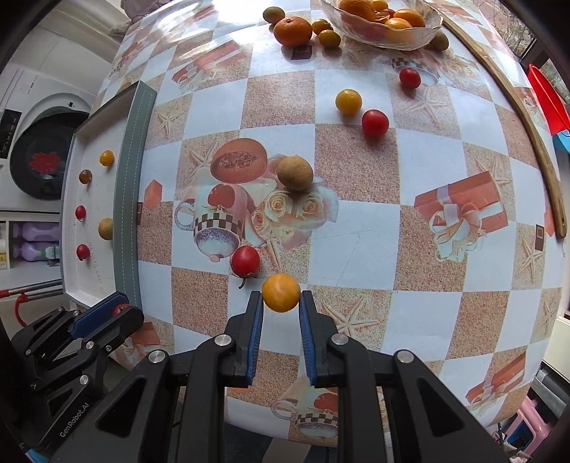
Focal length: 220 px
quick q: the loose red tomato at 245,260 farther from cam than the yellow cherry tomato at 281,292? yes
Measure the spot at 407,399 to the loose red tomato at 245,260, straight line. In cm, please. They're about 13.2 cm apart.
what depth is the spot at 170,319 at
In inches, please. It's about 7.8 in away.
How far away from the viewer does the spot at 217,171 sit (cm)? Close to 18.0 cm.
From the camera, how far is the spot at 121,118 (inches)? The camera is 8.7 in from the spot at 121,118.
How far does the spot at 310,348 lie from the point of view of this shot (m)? 0.079 m or so.
